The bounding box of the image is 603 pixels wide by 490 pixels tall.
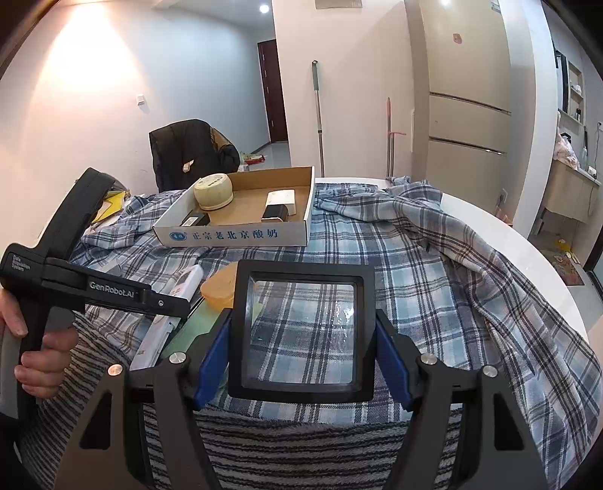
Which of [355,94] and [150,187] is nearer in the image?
[355,94]

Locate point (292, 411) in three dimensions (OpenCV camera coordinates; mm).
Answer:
(-6, 116, 140)

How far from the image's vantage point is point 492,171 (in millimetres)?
917

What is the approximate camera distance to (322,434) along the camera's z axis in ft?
0.35

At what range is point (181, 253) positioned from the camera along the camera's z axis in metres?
0.29

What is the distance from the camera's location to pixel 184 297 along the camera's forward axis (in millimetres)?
212

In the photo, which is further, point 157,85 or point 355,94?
point 157,85

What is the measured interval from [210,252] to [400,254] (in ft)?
0.81

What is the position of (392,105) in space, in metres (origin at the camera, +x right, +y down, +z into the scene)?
(0.632, -0.998, 1.265)

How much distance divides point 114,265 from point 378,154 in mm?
1672

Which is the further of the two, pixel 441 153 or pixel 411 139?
pixel 411 139

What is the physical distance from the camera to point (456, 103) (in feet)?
2.57

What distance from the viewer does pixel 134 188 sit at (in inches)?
61.97

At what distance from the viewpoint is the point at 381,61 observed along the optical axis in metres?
1.09

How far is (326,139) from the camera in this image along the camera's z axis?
5.094ft

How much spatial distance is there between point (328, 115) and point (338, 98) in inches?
5.89

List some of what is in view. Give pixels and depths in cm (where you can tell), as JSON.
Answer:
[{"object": "cardboard tray", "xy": [234, 236], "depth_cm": 29.3}, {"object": "black-framed magnifier", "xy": [302, 328]}]

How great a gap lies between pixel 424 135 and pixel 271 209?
1.20m
